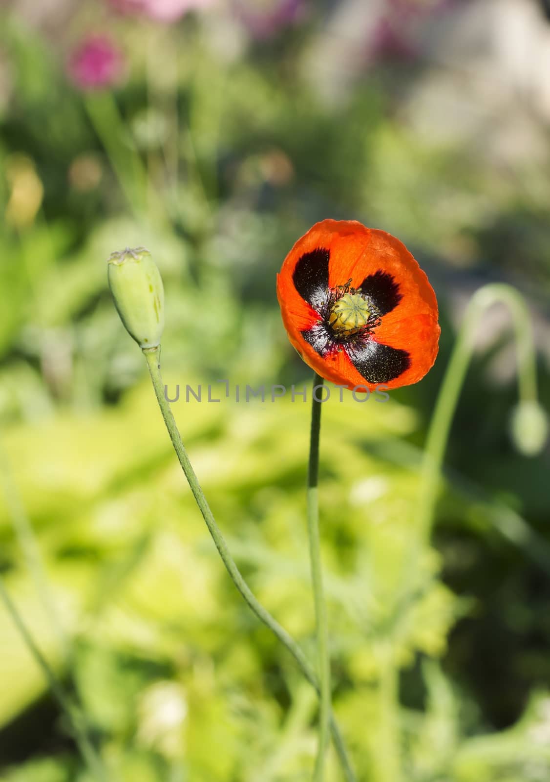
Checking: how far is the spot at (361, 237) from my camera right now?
About 27.9cm from the camera.
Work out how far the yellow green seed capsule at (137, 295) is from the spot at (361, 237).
roughly 6.8cm
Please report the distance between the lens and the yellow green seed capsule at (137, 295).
Approximately 24.4cm.
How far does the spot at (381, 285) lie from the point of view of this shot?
Estimated at 28.7cm.
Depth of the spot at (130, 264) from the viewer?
Somewhere near 24.1cm.
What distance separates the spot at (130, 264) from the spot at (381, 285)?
Around 7.9cm.
